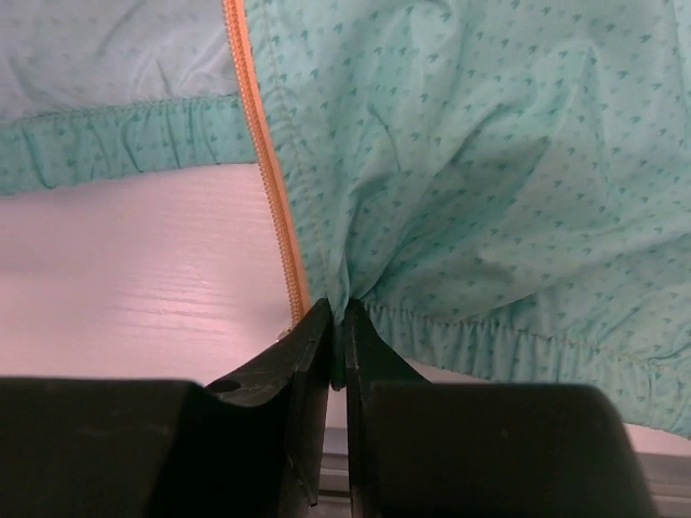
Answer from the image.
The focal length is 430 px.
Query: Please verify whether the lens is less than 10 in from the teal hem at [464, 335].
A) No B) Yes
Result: B
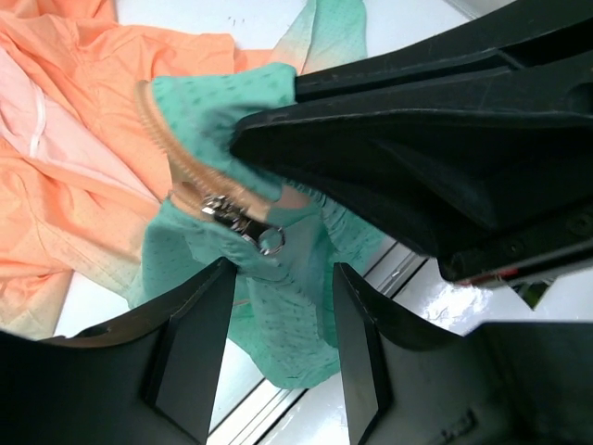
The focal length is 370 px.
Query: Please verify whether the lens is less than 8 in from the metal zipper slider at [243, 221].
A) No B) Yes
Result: B
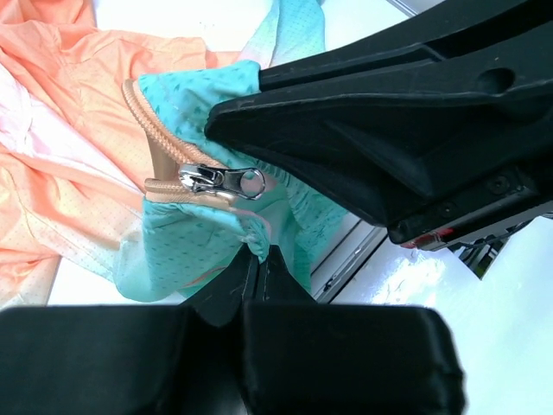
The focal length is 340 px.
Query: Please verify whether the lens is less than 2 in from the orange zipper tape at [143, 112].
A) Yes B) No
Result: B
